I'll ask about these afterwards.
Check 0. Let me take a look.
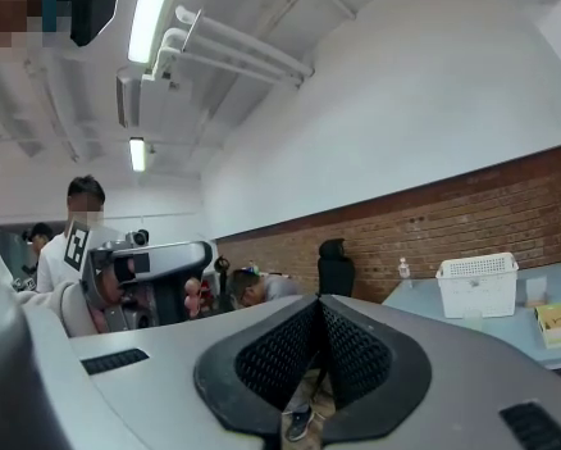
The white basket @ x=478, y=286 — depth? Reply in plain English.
0.55 m, roughly.

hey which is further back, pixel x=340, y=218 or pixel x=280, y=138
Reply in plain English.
Pixel x=280, y=138 is deeper.

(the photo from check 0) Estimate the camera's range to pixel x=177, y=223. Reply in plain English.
Pixel x=177, y=223 sits about 4.19 m away.

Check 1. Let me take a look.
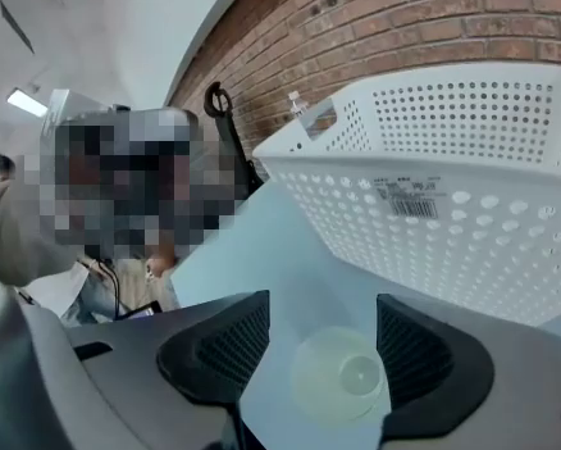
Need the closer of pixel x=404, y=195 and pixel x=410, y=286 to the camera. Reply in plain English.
Looks like pixel x=404, y=195.

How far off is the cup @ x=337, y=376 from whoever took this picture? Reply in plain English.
Maybe 0.21 m.

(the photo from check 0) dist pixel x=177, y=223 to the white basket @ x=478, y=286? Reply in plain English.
They're about 4.79 m apart.

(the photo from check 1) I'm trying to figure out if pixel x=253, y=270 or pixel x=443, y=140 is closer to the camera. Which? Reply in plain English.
Should be pixel x=443, y=140.

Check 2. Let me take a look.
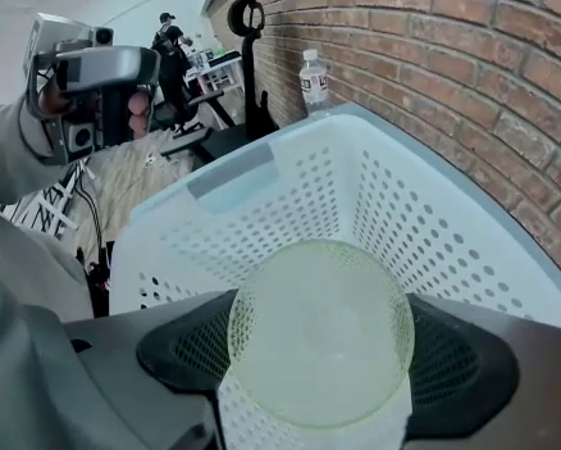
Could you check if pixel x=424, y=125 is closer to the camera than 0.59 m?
yes

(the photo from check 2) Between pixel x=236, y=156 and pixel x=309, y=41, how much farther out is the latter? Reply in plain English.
Looks like 0.40 m.

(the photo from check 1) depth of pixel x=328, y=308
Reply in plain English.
It's about 0.28 m away.

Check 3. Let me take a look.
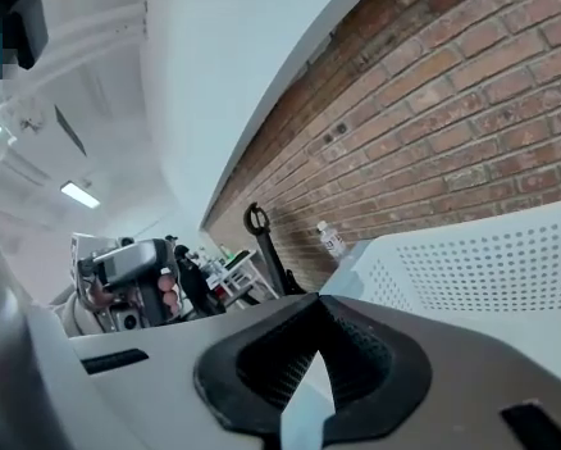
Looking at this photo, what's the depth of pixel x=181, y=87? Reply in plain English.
Approximately 0.99 m.

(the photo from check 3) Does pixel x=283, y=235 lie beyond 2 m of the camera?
no

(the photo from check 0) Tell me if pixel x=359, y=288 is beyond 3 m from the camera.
no

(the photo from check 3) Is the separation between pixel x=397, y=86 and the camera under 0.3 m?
no

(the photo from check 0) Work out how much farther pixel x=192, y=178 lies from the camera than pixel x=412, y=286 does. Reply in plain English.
3.33 m behind.

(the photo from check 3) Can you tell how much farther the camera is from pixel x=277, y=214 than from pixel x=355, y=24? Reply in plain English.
The gap is 0.98 m.

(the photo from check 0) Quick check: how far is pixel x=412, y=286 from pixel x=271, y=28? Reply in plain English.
Somewhere around 2.52 m.

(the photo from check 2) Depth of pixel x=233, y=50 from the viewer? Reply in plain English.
Estimated at 1.58 m.

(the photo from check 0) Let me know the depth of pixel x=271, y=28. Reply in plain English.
Looks like 1.31 m.

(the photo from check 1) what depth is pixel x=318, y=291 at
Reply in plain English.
Maybe 0.31 m.

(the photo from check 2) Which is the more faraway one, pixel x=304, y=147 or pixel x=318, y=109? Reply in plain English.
Farther: pixel x=318, y=109

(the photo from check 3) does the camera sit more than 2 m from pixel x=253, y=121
no

